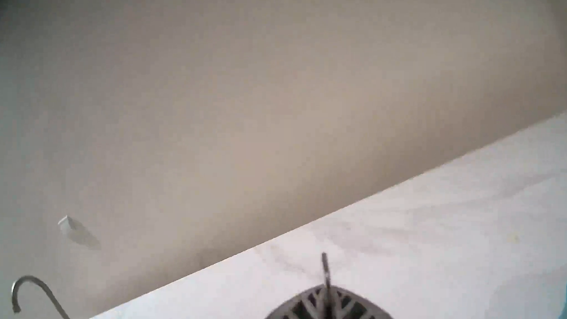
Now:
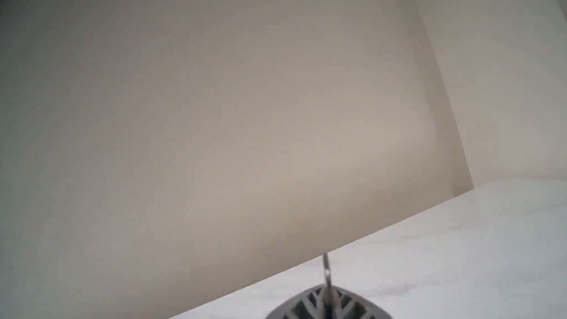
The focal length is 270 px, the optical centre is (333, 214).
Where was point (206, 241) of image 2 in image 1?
[338, 149]
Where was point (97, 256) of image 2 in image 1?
[232, 170]
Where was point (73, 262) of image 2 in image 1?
[207, 179]
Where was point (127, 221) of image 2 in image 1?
[261, 133]
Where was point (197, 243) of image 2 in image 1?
[330, 151]
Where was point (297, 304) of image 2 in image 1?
on the gripper
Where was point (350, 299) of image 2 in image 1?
on the gripper
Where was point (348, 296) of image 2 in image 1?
on the gripper
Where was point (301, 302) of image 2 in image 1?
on the gripper
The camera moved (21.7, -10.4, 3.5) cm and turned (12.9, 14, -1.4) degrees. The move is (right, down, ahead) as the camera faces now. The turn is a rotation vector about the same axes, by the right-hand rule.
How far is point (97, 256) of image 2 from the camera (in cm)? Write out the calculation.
In image 1: (232, 170)
Lens distortion: too large to triangulate
Depth: about 78.4 cm
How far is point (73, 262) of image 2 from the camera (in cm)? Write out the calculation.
In image 1: (207, 179)
Lens distortion: too large to triangulate
Depth: about 76.3 cm
